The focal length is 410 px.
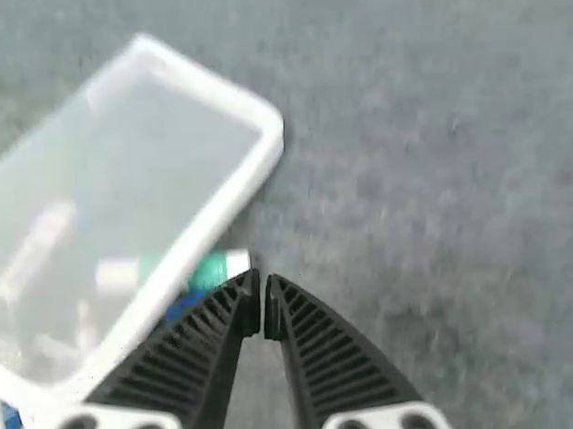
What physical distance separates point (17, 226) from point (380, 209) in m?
0.23

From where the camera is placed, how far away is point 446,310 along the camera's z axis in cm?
22.6

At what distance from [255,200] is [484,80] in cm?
19.9

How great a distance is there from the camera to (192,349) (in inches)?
3.78

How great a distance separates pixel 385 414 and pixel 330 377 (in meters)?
0.02

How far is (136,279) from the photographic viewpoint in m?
0.25

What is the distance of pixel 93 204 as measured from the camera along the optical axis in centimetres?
27.6

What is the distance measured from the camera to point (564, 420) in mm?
195

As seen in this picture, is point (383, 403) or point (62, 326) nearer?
point (383, 403)

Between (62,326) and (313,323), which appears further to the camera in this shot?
(62,326)

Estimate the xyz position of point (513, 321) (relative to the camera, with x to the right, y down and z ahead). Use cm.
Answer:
(12.1, 5.7, 22.1)

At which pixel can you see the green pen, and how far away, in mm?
(213, 266), 245 mm

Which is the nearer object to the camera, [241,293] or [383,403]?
[383,403]

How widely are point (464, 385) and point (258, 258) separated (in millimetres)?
129

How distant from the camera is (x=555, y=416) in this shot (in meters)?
0.20

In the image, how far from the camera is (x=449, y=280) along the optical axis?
0.771 feet

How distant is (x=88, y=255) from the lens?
0.843ft

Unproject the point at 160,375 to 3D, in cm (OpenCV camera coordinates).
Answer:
(-2.6, 3.3, 8.7)
